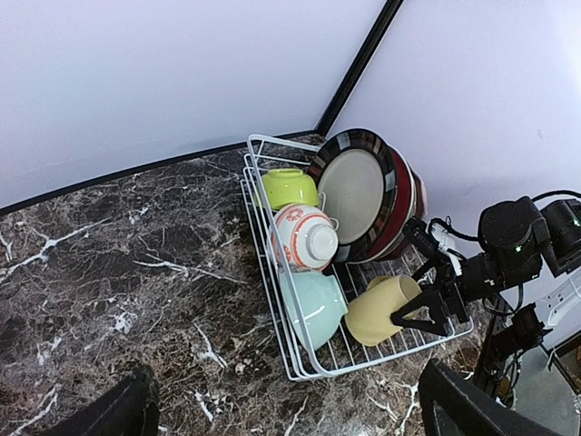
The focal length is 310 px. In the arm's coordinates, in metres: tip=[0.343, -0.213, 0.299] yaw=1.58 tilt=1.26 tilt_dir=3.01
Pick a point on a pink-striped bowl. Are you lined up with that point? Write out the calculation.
Pink-striped bowl: at (308, 238)
Going straight down, the gripper lands: below the image
Error right in the image ≈ 0.104 m
Error up in the image ≈ 0.255 m
Image right, in the arm's axes = (cos(yaw), sin(yaw)) = (cos(1.58), sin(1.58)) = (-0.009, 1.000)
Image up, in the arm's axes = (-sin(yaw), cos(yaw)) = (-1.000, -0.009)
Move = error right · image right + error up · image up = 0.104 · (-0.009, 1.000) + 0.255 · (-1.000, -0.009) = (-0.256, 0.102) m
Goal = tip + move = (0.343, -0.213) + (-0.256, 0.102) = (0.087, -0.111) m
Distance to move = √((-0.256)² + 0.102²) = 0.276 m
Lined up (within 0.02 m)? 0.276 ≥ 0.02, so no
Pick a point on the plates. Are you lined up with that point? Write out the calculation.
Plates: at (359, 195)
Going straight down, the gripper lands: below the image
Error right in the image ≈ 0.181 m
Error up in the image ≈ 0.340 m
Image right, in the arm's axes = (cos(yaw), sin(yaw)) = (cos(1.58), sin(1.58)) = (-0.009, 1.000)
Image up, in the arm's axes = (-sin(yaw), cos(yaw)) = (-1.000, -0.009)
Move = error right · image right + error up · image up = 0.181 · (-0.009, 1.000) + 0.340 · (-1.000, -0.009) = (-0.342, 0.178) m
Goal = tip + move = (0.343, -0.213) + (-0.342, 0.178) = (0.001, -0.035) m
Distance to move = √((-0.342)² + 0.178²) = 0.386 m
Lined up (within 0.02 m)? 0.386 ≥ 0.02, so no
